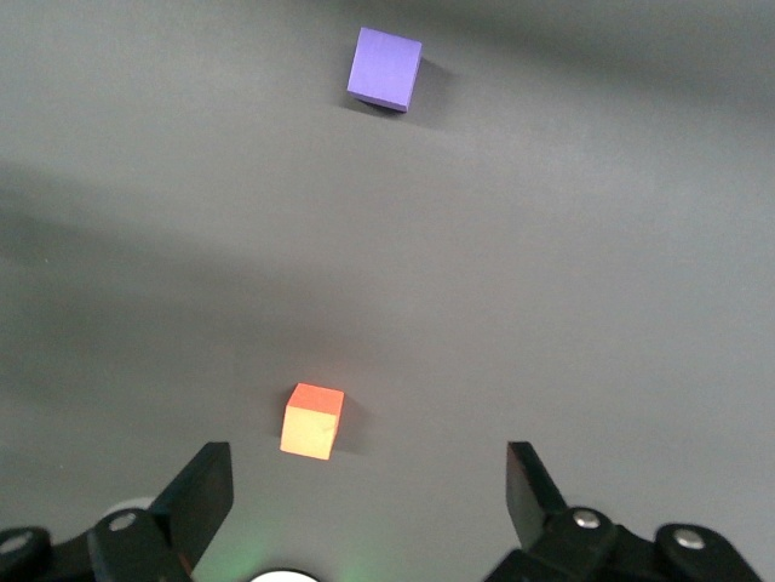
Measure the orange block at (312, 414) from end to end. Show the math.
Physical span ≈ 8.3 cm
Edge pixels: (304, 454), (318, 387)
Span in the image = √((318 - 304)² + (454 - 387)²) = 68 px
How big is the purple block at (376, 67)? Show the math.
Physical span ≈ 6.2 cm
Edge pixels: (353, 62), (414, 77)
Span in the image = √((414 - 353)² + (77 - 62)²) = 63 px
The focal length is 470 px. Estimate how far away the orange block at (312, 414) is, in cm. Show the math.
Depth = focal length · physical span / span in the image = 470 · 8.3 / 68 = 57.4 cm
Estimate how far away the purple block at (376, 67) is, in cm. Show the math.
Depth = focal length · physical span / span in the image = 470 · 6.2 / 63 = 46.3 cm
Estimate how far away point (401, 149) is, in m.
0.53
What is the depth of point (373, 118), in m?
0.52
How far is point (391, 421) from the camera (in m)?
0.62
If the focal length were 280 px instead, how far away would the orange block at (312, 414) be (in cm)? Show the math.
Depth = focal length · physical span / span in the image = 280 · 8.3 / 68 = 34.2 cm
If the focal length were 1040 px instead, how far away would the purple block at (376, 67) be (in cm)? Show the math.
Depth = focal length · physical span / span in the image = 1040 · 6.2 / 63 = 102.3 cm
